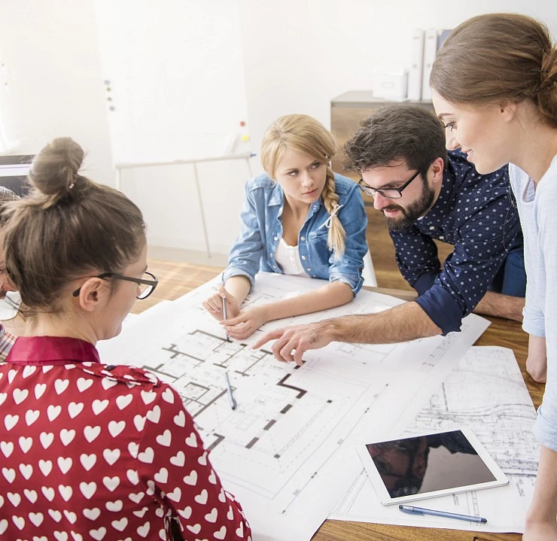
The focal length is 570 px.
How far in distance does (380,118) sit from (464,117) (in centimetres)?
53

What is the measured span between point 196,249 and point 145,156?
36.8 inches

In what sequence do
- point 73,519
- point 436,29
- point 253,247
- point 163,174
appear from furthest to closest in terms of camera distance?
1. point 163,174
2. point 436,29
3. point 253,247
4. point 73,519

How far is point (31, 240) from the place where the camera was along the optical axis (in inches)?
27.7

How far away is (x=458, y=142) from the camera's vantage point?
1.01m

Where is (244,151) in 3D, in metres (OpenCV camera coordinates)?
(-0.19, -0.67, 3.21)

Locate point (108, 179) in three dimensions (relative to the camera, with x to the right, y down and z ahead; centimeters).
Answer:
(-115, -62, 388)

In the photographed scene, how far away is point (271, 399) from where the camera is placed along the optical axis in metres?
1.14

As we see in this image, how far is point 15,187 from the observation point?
50.6 inches

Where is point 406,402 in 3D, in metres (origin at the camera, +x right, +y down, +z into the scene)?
(0.25, 0.26, 1.11)

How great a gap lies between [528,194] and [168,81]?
8.05 ft

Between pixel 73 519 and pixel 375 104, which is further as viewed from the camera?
pixel 375 104

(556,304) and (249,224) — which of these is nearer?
(556,304)

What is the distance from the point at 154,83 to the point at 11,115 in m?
0.94

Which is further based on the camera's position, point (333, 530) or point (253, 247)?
point (253, 247)

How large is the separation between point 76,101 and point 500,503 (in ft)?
11.7

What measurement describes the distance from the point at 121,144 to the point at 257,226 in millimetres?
1785

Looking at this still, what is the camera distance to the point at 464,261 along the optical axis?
140cm

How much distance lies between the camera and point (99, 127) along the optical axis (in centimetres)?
375

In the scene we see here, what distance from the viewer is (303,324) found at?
134 cm

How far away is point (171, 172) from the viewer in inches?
150

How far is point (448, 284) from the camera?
4.56 feet

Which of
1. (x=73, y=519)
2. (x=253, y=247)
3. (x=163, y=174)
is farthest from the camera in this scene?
(x=163, y=174)
